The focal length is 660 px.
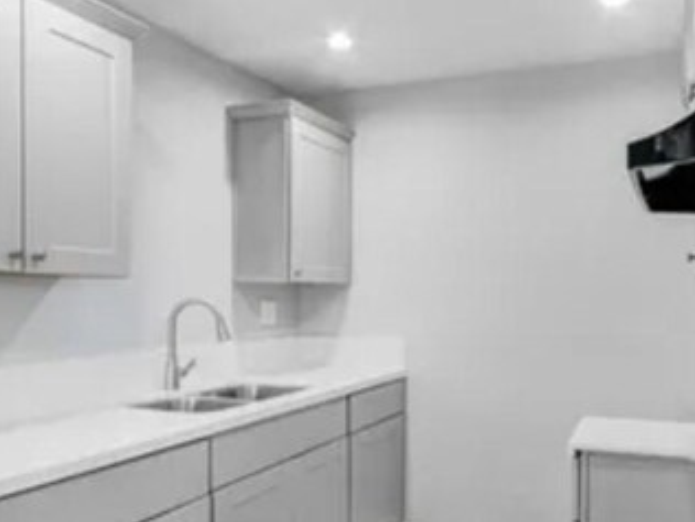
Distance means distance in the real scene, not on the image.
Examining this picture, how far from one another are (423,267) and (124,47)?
1.75m

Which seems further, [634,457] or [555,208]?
[555,208]

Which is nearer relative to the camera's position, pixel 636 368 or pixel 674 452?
pixel 674 452

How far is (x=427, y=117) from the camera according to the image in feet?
11.6

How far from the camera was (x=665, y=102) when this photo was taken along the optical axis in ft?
9.76

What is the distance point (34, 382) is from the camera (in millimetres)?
2318

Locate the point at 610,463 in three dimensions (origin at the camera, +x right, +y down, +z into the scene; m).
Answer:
(0.82, 0.63, 1.94)

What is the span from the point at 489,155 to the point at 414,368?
3.86 ft

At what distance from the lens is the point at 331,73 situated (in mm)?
3471

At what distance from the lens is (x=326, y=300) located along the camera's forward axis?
147 inches

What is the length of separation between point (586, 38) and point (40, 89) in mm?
2130

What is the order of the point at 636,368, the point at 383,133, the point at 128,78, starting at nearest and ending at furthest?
the point at 128,78 < the point at 636,368 < the point at 383,133

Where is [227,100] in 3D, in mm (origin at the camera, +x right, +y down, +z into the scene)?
(-548, -752, 3329)

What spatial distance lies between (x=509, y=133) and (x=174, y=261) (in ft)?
5.64

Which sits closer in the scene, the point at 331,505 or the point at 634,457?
the point at 634,457

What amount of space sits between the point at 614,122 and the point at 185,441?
2.37 m

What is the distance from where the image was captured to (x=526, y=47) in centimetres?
301

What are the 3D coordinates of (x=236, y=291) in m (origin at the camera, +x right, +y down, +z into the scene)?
(-0.52, 0.16, 3.32)

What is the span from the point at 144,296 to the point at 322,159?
1139 millimetres

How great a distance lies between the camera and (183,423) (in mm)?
2129

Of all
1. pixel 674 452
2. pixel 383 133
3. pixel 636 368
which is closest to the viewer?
pixel 674 452

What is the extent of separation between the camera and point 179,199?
3.03m

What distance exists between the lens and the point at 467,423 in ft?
10.9
